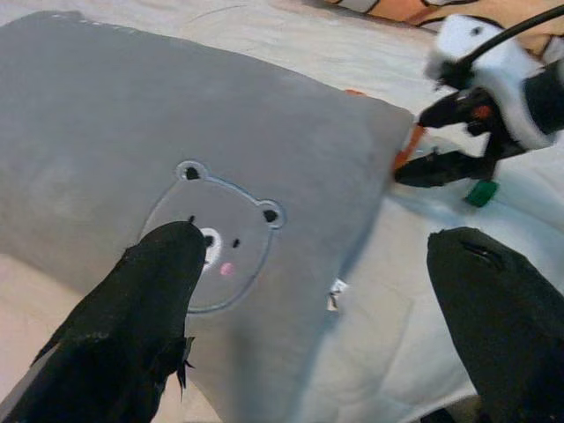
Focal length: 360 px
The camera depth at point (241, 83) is 262 millimetres.
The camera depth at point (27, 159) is 230 millimetres.
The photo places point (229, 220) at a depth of 210 millimetres.
